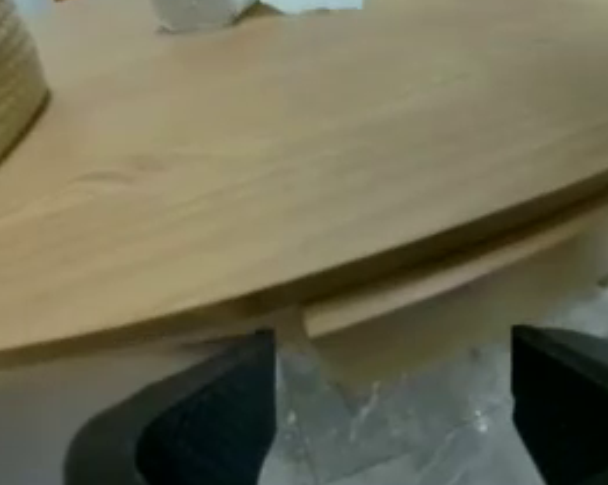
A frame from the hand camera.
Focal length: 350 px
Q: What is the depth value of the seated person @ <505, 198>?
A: I can't spot any seated person.
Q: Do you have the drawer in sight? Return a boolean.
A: true
